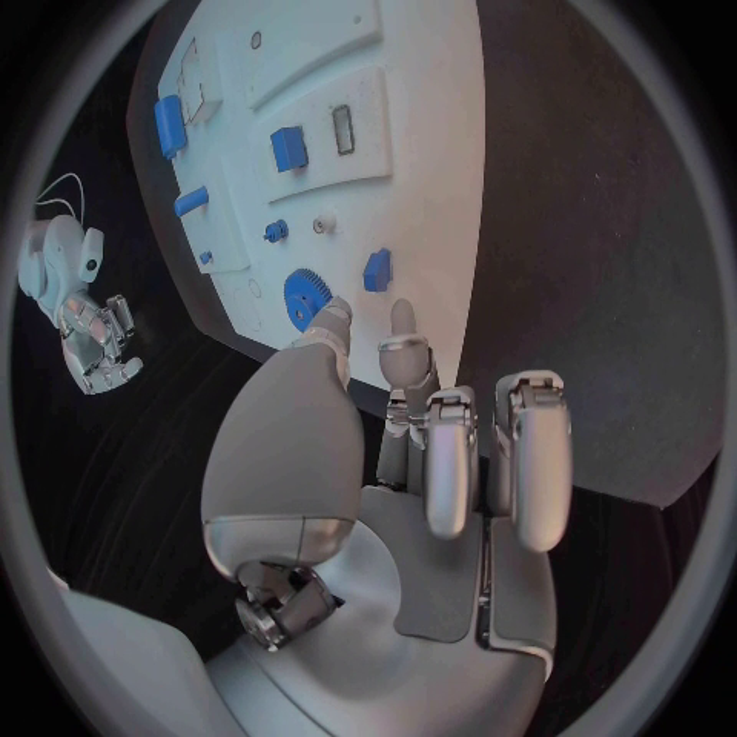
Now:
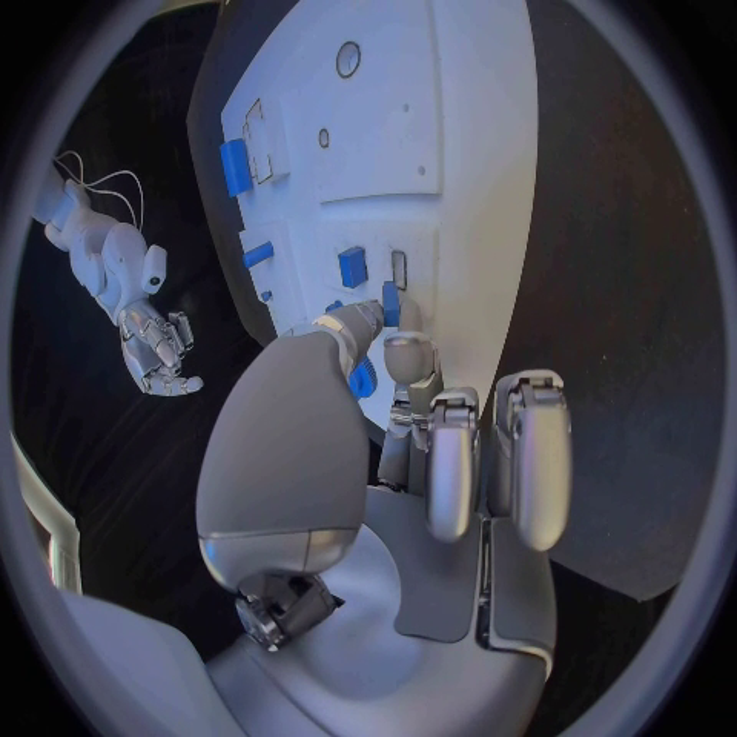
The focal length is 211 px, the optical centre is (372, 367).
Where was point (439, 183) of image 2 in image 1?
[378, 26]
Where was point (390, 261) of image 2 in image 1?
[332, 126]
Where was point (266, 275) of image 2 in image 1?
[202, 229]
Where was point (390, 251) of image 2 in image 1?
[331, 111]
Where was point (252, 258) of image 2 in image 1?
[184, 206]
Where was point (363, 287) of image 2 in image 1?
[303, 177]
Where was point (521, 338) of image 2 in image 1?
[502, 170]
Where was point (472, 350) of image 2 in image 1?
[445, 203]
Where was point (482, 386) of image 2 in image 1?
[466, 249]
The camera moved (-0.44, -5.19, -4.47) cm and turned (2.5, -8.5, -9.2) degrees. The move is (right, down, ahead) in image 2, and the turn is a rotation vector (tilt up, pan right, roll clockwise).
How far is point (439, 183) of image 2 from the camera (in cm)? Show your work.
Same point in image 1: (378, 26)
Lens distortion: too large to triangulate
Depth by eye ≈ 9.6 cm
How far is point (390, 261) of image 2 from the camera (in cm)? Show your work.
Same point in image 1: (332, 126)
Lens distortion: too large to triangulate
Depth by eye ≈ 14.2 cm
